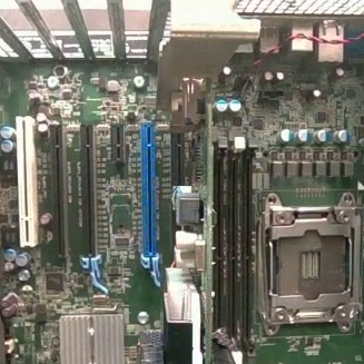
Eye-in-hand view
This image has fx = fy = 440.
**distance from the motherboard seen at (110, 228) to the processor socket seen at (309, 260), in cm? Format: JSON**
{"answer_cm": 14.4}

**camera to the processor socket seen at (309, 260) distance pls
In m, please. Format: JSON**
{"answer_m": 0.316}

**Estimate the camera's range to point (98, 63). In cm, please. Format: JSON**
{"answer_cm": 30.3}

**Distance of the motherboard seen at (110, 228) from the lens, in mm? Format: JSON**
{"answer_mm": 303}

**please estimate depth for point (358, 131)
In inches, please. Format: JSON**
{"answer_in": 12.6}

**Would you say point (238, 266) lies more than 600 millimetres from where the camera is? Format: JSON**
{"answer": false}

